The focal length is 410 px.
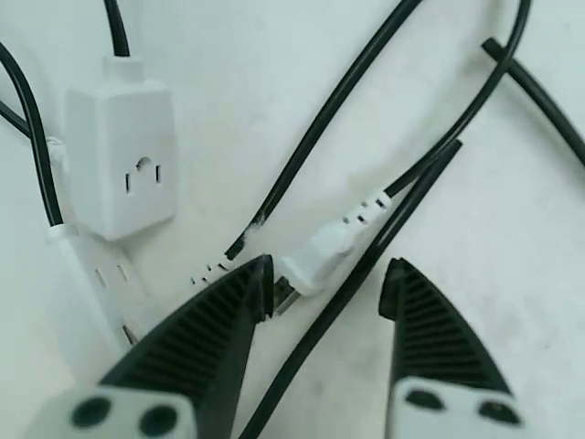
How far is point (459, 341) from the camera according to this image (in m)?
0.09

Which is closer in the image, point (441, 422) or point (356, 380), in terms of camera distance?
point (441, 422)

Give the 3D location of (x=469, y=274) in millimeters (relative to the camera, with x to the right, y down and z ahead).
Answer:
(51, 17, 126)

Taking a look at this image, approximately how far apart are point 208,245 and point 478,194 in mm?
94

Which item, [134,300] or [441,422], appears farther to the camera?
[134,300]

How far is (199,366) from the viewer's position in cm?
8.8

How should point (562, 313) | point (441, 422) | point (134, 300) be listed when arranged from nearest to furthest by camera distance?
point (441, 422) → point (562, 313) → point (134, 300)

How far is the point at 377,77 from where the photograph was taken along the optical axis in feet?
0.44

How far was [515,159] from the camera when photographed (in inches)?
4.86

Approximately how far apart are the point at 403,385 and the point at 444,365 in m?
0.01

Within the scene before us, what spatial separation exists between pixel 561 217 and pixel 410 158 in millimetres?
46

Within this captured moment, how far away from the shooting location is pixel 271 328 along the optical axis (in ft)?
0.47

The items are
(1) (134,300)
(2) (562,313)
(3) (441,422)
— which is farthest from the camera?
(1) (134,300)

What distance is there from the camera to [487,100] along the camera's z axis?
12.3 cm

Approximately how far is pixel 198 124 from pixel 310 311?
0.261 ft

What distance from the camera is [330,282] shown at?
13.9cm

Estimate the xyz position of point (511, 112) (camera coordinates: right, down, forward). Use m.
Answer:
(0.063, -0.032, 0.124)

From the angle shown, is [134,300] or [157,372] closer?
[157,372]

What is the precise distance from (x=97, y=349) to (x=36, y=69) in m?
0.13

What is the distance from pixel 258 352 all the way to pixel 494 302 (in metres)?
0.08

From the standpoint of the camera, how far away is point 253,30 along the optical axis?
148 mm

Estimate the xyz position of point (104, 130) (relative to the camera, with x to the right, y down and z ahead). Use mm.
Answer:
(-58, -26, 122)

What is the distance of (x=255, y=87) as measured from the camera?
0.15 meters
